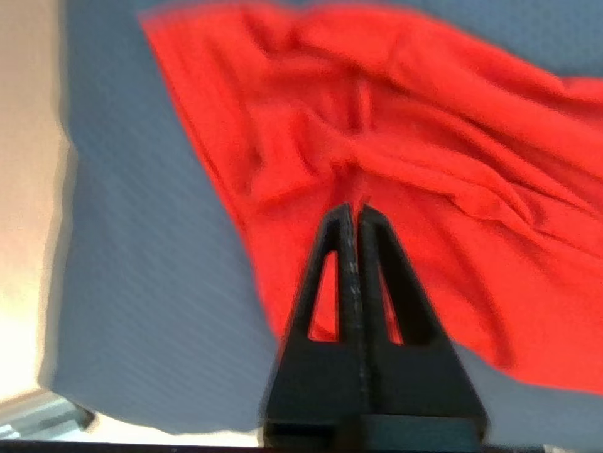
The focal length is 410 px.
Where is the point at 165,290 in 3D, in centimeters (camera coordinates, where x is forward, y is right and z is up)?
(22.5, -7.4, -3.5)

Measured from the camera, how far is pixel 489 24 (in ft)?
0.706

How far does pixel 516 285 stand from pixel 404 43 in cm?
14.1

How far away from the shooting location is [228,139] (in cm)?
21.2

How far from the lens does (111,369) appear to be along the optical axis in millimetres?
233

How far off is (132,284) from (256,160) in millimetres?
96

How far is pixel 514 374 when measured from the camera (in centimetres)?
22.3

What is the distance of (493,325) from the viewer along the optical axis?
22.3cm

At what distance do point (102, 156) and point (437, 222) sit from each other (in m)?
0.184

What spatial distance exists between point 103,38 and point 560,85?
24.5 cm

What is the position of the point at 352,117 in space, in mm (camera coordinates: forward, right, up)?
(215, 26, 57)

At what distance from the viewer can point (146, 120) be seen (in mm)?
220

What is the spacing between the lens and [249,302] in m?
0.228

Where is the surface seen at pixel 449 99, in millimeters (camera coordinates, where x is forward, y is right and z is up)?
(208, 76, 65)

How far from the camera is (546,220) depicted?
0.708 ft

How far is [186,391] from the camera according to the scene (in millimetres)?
229

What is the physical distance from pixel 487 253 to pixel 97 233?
0.696ft

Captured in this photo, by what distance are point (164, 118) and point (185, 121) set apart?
1.1 cm
